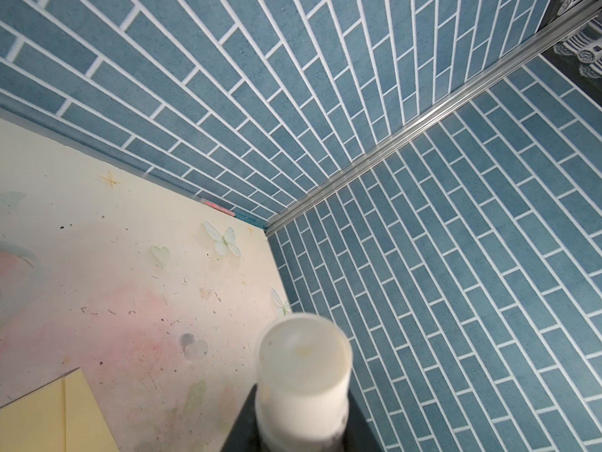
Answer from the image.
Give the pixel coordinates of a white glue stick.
(304, 364)
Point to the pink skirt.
I can't find the pink skirt in this picture.
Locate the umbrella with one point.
No umbrella in view, so I can't say.
